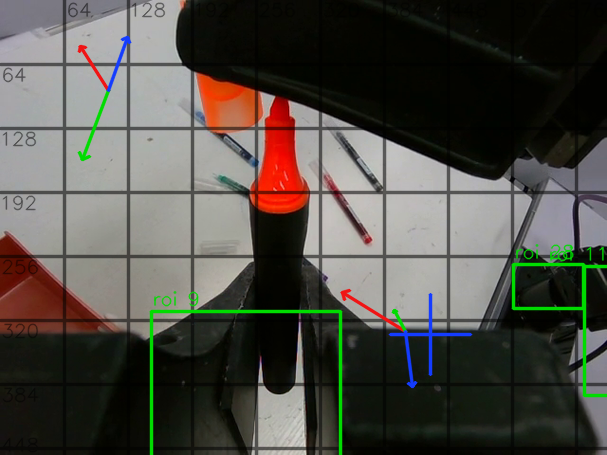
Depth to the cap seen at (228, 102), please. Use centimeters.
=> 9.6 cm
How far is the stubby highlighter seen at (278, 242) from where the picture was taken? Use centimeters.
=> 10.5 cm
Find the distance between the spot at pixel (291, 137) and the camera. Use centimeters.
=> 9.7 cm
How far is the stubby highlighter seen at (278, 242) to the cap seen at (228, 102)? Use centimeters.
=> 4.0 cm
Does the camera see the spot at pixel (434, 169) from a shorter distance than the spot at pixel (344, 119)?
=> no
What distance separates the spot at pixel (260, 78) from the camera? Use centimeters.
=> 8.4 cm
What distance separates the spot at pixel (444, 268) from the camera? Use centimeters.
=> 51.2 cm
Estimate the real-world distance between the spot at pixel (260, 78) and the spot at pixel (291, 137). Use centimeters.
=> 1.8 cm
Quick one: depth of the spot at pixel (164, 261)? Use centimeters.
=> 40.8 cm
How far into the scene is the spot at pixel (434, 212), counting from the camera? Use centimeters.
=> 55.6 cm
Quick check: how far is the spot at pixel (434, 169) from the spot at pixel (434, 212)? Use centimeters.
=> 8.8 cm
